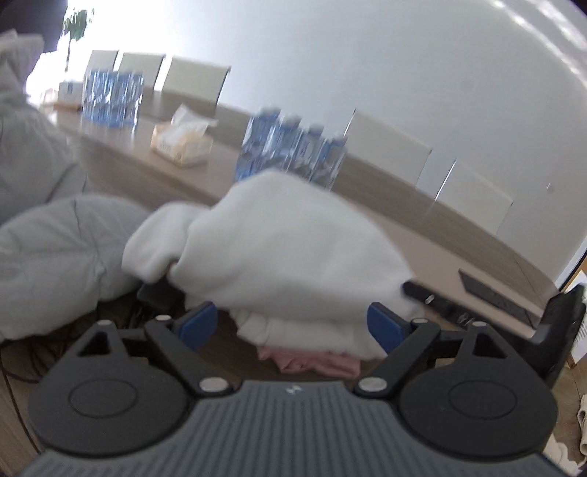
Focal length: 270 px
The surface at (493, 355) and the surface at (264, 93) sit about 251.1 cm from each other.
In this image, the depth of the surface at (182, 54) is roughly 213.4 cm.
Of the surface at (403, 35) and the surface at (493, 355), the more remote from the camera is the surface at (403, 35).
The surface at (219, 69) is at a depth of 118.7 cm.
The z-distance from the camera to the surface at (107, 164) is 48.9 cm.
